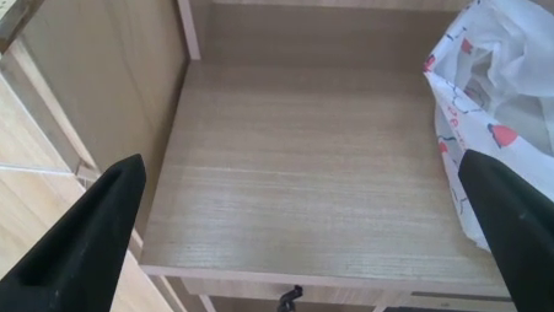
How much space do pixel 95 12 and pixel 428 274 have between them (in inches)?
15.72

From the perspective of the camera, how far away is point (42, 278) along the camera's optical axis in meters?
0.083

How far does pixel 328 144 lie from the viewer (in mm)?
518

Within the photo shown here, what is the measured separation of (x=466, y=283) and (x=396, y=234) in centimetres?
8.3

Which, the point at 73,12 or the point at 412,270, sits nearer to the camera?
the point at 73,12

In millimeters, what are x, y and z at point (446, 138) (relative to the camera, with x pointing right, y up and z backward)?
(197, 20, -493)

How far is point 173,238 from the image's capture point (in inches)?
17.11

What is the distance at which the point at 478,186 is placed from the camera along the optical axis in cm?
12.3

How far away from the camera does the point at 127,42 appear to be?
1.370 feet

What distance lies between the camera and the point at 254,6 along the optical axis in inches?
26.86

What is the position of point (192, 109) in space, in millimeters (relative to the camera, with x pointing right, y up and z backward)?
(-114, 60, -545)

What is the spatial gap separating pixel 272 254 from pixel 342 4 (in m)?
0.443

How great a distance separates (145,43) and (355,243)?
0.318m

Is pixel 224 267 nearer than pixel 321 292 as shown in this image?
Yes

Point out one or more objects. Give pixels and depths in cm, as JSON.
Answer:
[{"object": "bag", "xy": [534, 116], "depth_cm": 54.8}]

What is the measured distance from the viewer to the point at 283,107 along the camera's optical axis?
0.553 metres

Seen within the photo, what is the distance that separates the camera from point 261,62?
60.4 centimetres

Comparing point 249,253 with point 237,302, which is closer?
point 249,253
